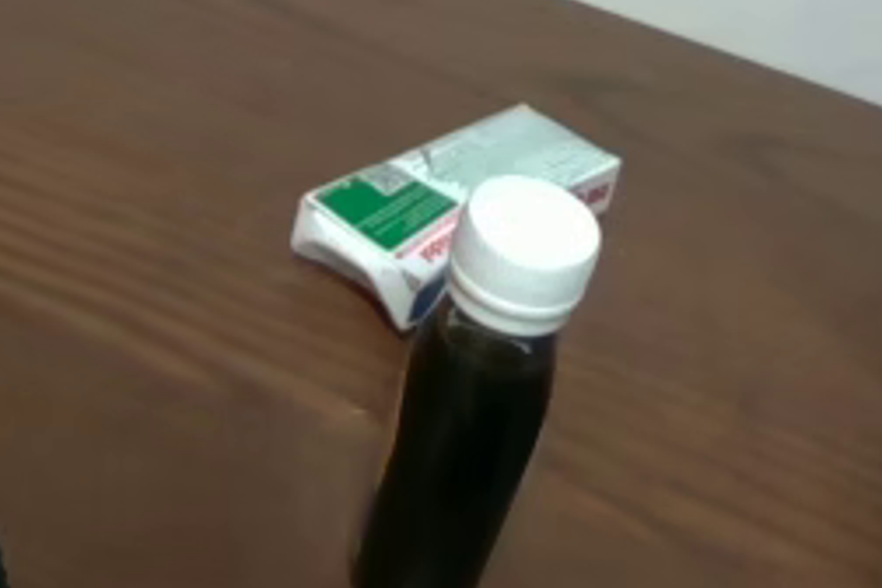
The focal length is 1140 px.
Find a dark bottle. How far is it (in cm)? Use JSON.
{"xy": [526, 243], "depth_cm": 23.0}
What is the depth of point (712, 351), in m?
0.40
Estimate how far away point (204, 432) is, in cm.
30.9
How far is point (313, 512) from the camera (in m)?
0.30
